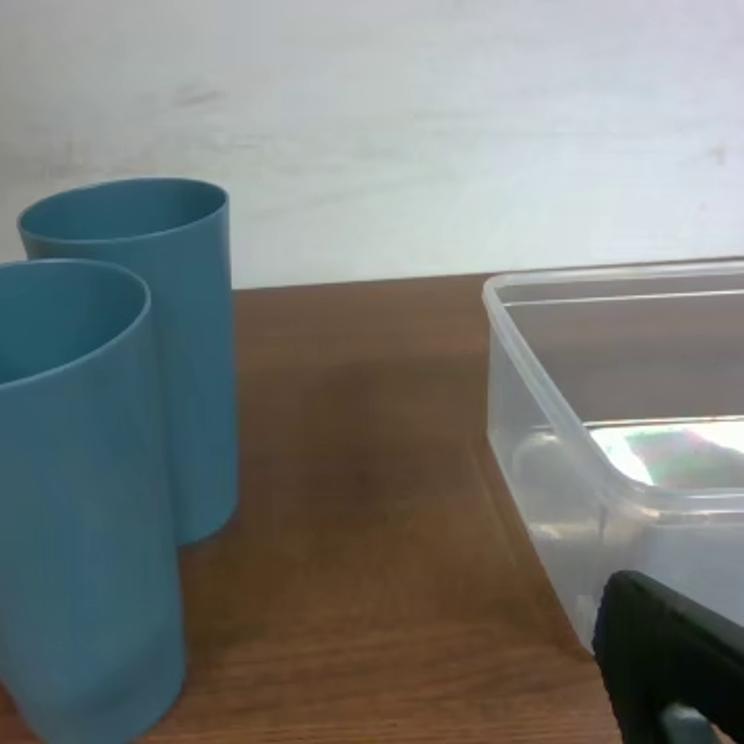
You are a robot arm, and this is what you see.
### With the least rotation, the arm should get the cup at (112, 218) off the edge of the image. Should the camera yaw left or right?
right

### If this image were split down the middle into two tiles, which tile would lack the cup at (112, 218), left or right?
right

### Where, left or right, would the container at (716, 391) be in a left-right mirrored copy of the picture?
left

